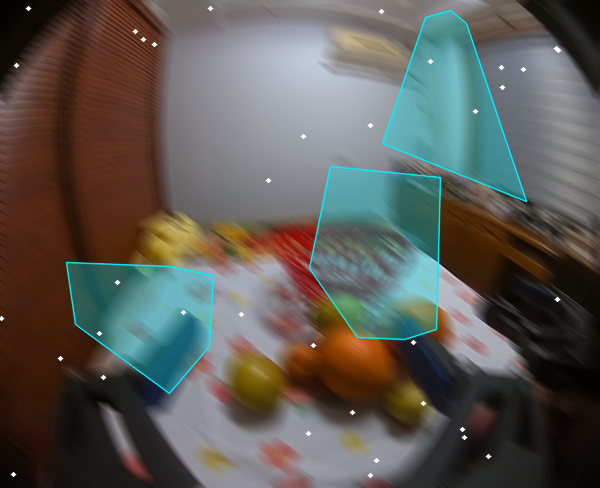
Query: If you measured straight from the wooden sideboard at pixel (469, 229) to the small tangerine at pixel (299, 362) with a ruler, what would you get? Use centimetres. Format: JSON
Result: {"answer_cm": 160.7}
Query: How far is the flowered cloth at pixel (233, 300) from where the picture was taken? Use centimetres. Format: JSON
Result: {"answer_cm": 39.2}
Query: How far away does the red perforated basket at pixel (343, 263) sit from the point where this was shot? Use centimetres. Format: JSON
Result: {"answer_cm": 48.3}
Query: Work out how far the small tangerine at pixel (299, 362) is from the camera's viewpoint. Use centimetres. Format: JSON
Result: {"answer_cm": 23.6}
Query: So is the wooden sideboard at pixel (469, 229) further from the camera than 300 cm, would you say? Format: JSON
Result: {"answer": false}
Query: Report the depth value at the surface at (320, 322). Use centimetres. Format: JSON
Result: {"answer_cm": 26.5}
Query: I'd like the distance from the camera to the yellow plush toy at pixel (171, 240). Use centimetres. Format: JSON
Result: {"answer_cm": 93.4}
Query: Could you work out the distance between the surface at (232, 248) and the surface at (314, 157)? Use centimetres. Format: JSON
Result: {"answer_cm": 133.4}
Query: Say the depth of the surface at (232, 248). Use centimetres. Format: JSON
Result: {"answer_cm": 124.1}
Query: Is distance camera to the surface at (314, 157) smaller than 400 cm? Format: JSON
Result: {"answer": true}
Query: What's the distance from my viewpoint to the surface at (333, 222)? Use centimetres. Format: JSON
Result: {"answer_cm": 159.8}
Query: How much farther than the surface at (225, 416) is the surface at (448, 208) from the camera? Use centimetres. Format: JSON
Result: {"answer_cm": 129.2}
